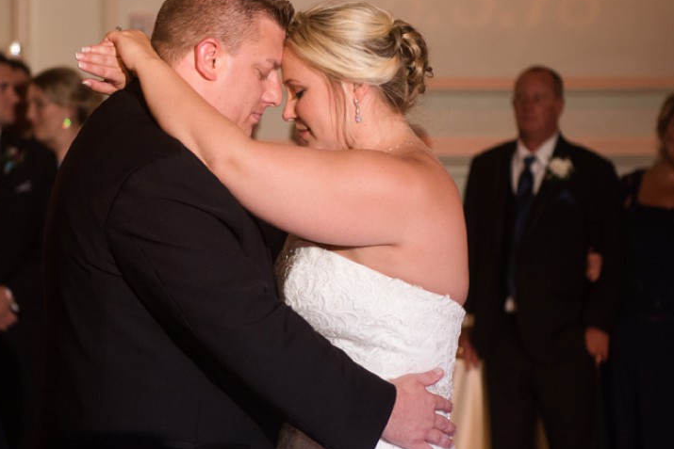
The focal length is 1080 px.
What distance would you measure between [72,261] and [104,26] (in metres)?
4.40

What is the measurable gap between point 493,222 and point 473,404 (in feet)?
2.98

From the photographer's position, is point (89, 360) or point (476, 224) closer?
point (89, 360)

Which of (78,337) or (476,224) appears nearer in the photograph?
(78,337)

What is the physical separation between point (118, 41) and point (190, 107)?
0.28 m

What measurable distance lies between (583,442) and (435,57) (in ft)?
8.09

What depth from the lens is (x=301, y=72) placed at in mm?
2608

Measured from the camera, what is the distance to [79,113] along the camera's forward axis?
530 cm

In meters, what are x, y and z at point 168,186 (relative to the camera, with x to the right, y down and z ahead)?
(-0.33, -0.07, 2.11)

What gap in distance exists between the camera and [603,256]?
17.0 feet

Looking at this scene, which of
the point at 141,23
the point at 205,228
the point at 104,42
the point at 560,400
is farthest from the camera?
the point at 141,23

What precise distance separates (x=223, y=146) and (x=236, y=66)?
307 mm

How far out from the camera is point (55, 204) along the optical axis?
232cm

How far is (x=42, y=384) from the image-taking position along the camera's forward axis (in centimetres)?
237

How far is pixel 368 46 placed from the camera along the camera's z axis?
259 cm

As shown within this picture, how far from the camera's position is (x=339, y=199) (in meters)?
2.30

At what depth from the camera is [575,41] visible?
6.40 metres

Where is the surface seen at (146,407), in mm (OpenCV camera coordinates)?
(-387, 372, 2172)

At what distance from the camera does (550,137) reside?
5394mm

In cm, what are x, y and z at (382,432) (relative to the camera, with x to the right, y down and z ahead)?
(9, 44, 226)

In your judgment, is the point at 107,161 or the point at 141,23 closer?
the point at 107,161

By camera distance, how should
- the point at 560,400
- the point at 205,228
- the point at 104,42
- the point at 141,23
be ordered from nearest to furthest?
the point at 205,228, the point at 104,42, the point at 560,400, the point at 141,23

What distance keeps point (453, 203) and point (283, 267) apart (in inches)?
18.1
